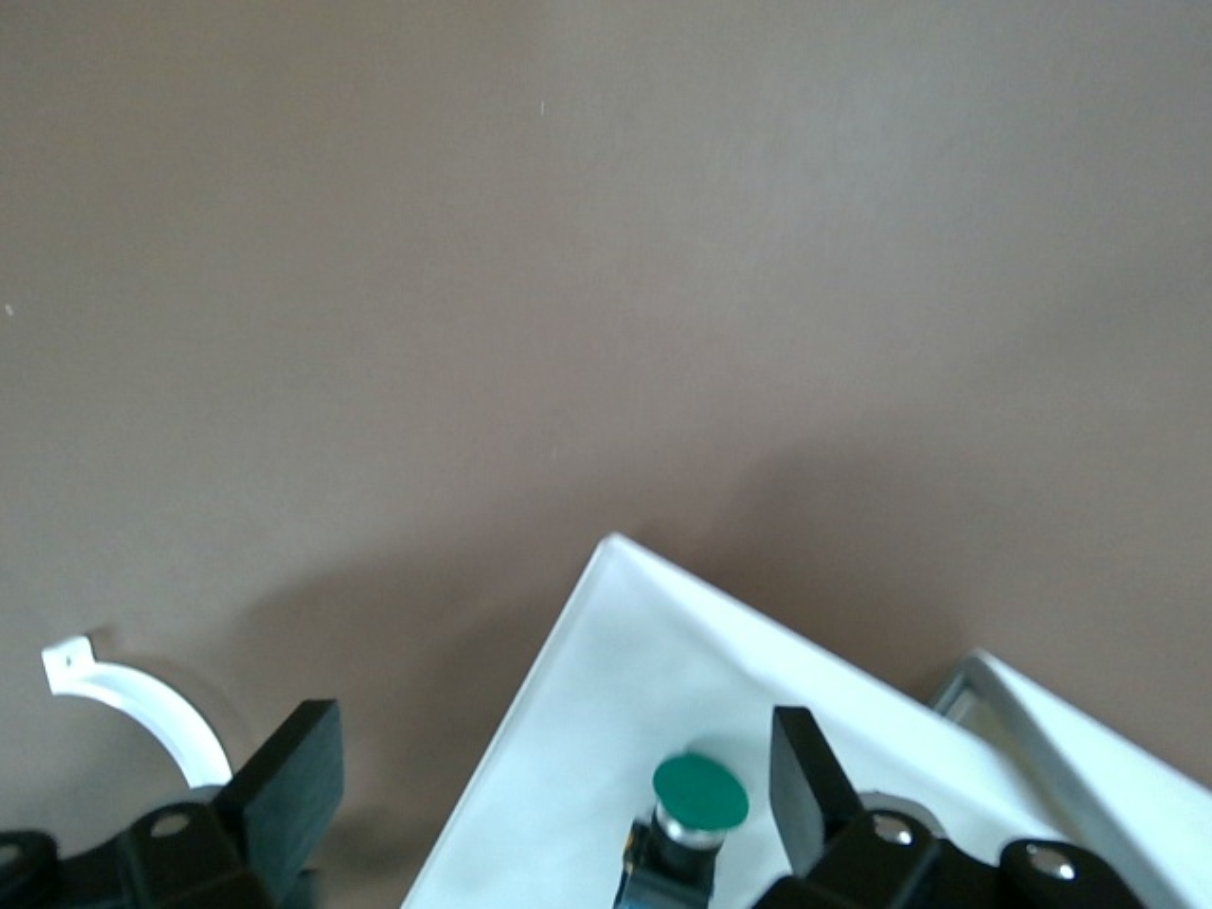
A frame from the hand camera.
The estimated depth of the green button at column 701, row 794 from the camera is 28.6 cm.
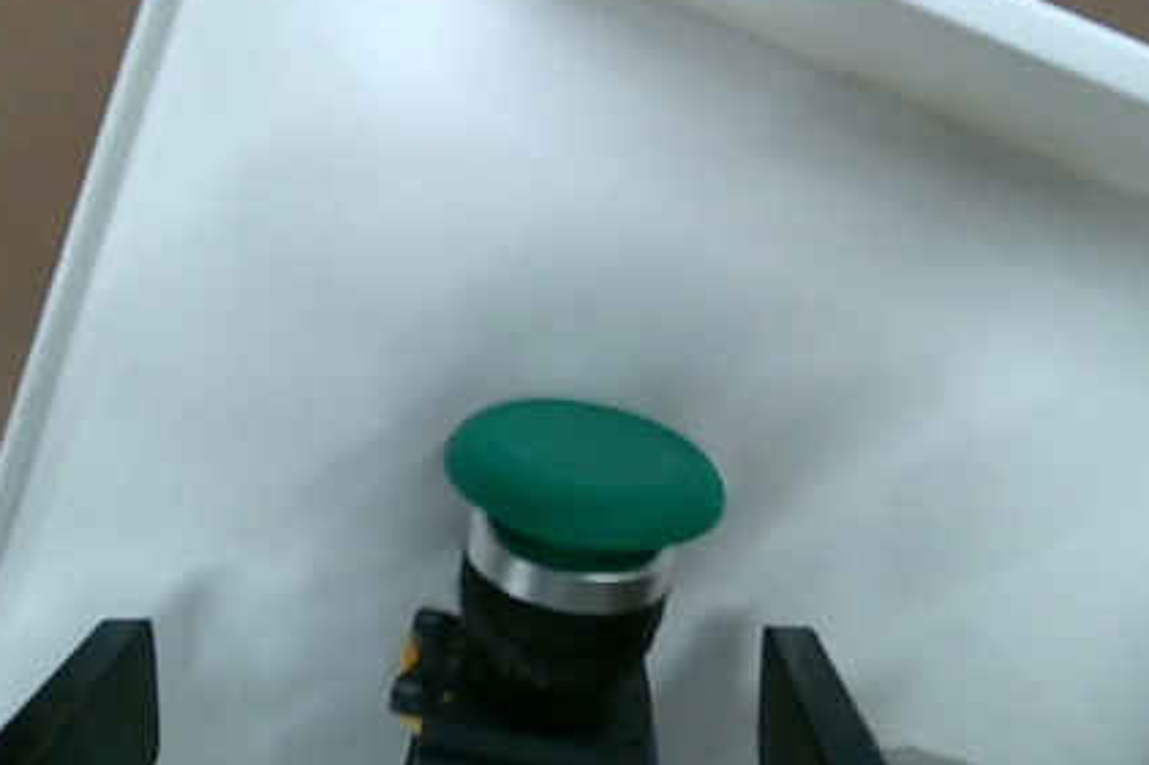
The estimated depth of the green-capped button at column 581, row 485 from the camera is 14.3 cm.
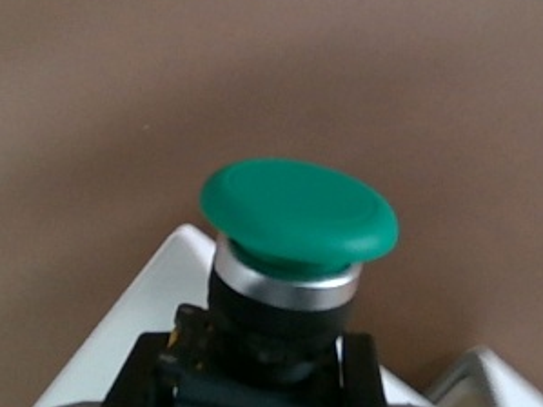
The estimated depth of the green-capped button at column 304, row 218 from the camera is 13.2 cm.
